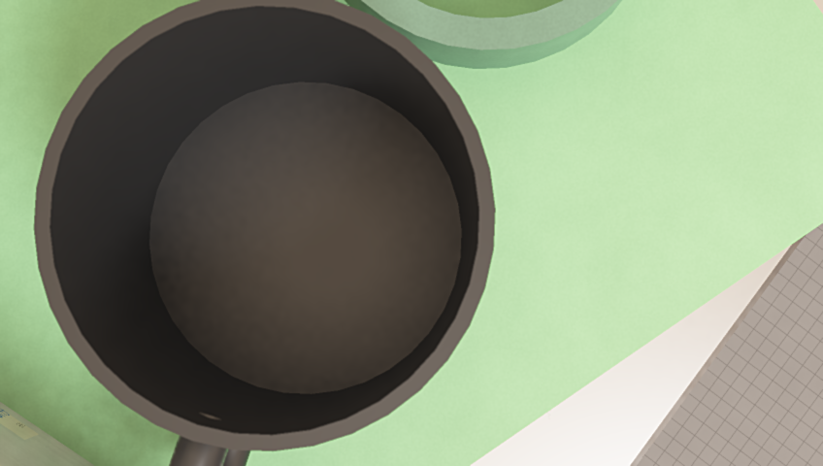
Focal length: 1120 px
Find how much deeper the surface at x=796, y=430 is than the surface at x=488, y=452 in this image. 65.2 cm
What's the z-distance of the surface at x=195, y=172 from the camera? 28.8 cm
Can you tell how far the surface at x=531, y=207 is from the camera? 29.2 cm
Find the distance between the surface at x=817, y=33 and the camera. 29.4 cm
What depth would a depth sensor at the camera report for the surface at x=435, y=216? 28.8 cm
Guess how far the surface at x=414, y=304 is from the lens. 28.6 cm
